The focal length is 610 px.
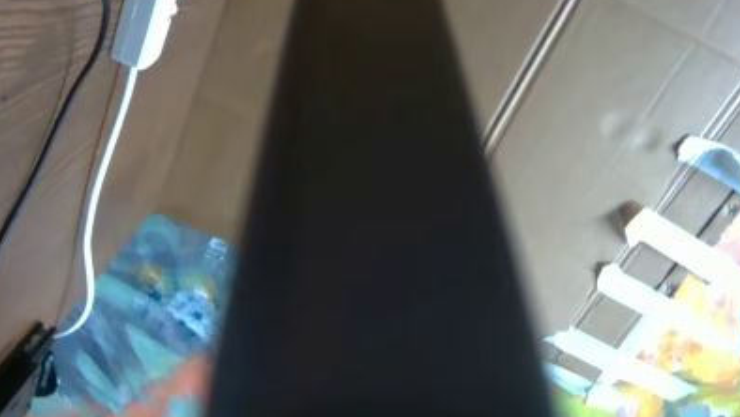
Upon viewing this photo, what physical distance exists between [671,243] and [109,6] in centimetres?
92.5

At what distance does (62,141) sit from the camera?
46.5 cm

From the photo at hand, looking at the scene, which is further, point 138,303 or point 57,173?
point 138,303

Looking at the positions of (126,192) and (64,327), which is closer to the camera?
(64,327)

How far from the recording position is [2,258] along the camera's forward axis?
443 mm

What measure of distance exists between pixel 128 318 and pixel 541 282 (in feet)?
2.417

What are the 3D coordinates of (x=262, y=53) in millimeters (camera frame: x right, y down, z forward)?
(-157, -224, 892)

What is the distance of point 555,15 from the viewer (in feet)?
2.829

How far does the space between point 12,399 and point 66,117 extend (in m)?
0.253

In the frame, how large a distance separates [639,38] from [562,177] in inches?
9.06

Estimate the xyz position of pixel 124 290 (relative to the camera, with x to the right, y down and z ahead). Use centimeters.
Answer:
(-43.0, 14.4, 106.7)

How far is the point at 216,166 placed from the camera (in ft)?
3.153

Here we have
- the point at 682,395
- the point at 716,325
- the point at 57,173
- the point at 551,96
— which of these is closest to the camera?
the point at 57,173

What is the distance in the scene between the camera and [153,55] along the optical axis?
1.690ft

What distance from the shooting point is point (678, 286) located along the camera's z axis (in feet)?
3.462

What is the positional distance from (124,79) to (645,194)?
31.43 inches

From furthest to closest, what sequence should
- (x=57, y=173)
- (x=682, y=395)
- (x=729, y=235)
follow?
1. (x=682, y=395)
2. (x=729, y=235)
3. (x=57, y=173)

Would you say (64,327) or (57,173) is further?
(64,327)

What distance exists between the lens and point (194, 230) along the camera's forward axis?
3.345 ft

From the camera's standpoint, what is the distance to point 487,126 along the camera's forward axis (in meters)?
0.929

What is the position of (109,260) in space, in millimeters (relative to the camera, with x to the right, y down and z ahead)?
(-335, 67, 785)

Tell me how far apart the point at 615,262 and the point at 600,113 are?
26.8 centimetres

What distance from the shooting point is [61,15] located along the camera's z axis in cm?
37.8
